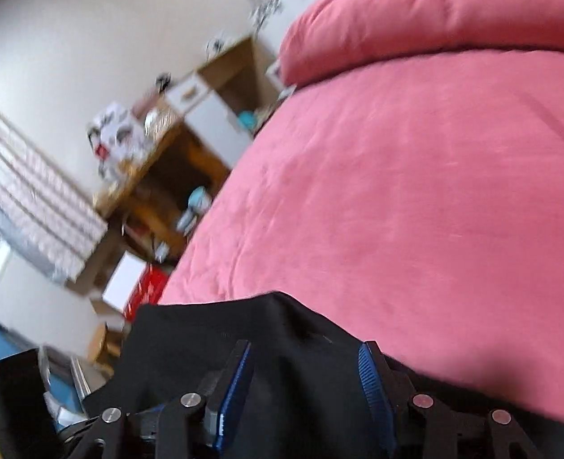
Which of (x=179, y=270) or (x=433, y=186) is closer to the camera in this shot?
(x=433, y=186)

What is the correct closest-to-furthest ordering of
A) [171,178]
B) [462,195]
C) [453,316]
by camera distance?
[453,316] → [462,195] → [171,178]

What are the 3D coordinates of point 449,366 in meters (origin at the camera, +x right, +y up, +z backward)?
(0.088, -0.069, -0.111)

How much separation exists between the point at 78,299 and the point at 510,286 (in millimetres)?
1790

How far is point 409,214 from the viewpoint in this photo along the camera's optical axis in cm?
19.3

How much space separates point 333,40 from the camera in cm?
47.6

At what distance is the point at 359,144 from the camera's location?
0.974ft

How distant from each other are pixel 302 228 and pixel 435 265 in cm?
13.2

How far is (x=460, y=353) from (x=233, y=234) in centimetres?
28.0

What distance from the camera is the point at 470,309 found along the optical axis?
0.401ft

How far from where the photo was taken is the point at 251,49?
6.022ft

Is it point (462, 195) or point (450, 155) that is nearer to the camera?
point (462, 195)

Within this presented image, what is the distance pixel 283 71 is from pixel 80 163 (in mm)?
1382

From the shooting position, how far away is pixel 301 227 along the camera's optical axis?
0.856 ft

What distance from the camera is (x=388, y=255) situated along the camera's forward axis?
0.181 metres

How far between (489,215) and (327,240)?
5.19 inches

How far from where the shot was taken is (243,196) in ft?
1.297

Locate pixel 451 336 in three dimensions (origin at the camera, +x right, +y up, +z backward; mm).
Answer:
(92, -55, -121)

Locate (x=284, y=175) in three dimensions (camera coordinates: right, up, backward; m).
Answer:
(0.002, 0.070, -0.353)

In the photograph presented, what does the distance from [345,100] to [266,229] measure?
0.273 m

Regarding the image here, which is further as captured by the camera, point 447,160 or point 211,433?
point 447,160

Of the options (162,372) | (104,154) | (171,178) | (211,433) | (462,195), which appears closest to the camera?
(211,433)

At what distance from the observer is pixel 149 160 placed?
1.157m
